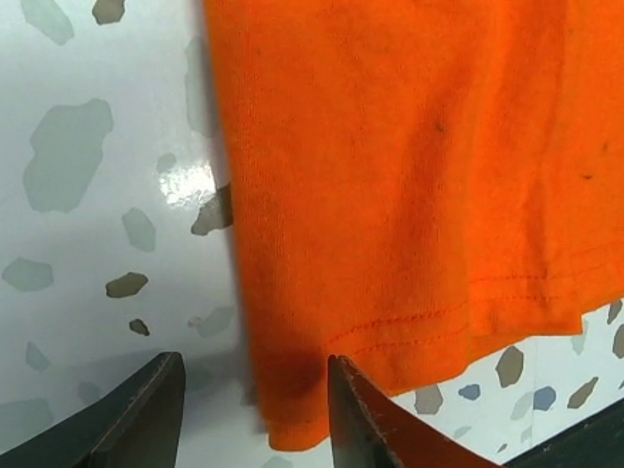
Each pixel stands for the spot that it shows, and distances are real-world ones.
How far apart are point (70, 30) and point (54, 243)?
47 mm

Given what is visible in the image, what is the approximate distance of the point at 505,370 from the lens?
218 mm

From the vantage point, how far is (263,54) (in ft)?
0.44

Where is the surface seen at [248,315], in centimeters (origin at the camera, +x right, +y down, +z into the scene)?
(-1.8, 2.3, 15.2)

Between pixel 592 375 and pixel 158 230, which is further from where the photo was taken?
pixel 592 375

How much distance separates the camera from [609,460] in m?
0.27

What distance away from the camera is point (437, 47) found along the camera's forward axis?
158 mm

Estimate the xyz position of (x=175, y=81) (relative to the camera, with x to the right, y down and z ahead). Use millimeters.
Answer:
(-32, -35, 130)

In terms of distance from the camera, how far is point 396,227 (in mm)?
162

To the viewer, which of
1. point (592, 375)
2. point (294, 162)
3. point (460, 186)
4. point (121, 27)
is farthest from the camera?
point (592, 375)

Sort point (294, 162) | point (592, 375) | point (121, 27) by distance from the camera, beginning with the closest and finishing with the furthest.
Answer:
point (121, 27) < point (294, 162) < point (592, 375)

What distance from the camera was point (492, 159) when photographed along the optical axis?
0.18 meters

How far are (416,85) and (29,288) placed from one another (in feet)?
0.37

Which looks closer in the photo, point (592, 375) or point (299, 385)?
point (299, 385)

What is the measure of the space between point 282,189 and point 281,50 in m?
0.03

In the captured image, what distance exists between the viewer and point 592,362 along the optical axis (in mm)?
245

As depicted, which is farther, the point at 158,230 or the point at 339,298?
the point at 339,298

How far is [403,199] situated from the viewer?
16.1 cm

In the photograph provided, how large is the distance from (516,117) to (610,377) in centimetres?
14.8

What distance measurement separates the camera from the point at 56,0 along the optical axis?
0.11m

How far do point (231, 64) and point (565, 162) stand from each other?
0.403 ft

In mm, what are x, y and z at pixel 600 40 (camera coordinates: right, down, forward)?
(94, -63, 188)

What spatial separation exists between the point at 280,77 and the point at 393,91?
34 mm
